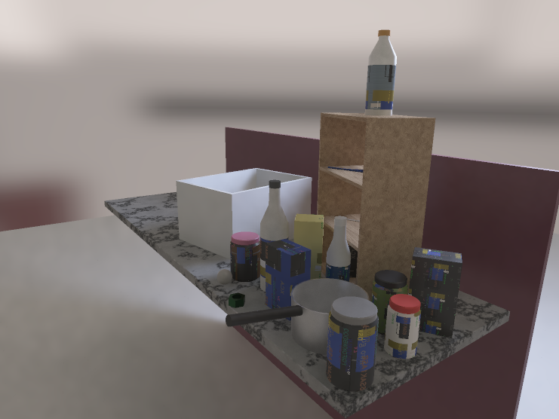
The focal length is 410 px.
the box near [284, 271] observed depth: 0.947 meters.
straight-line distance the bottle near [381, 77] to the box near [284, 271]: 0.528 meters.
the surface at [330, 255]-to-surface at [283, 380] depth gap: 1.170 meters.
